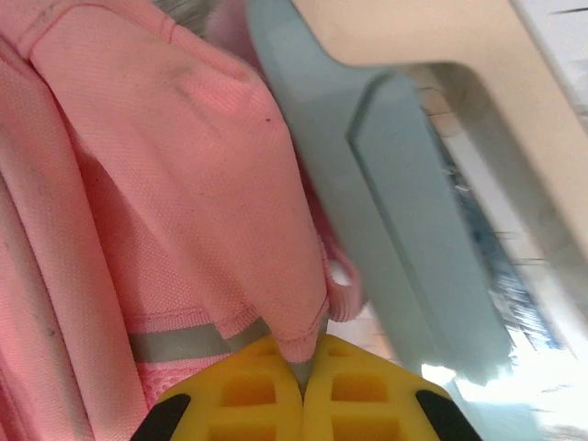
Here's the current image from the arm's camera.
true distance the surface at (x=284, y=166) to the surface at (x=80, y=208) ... 2.3 in
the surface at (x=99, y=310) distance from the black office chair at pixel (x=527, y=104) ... Not in view
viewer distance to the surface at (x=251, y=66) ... 3.3 in
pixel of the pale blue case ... (x=395, y=230)
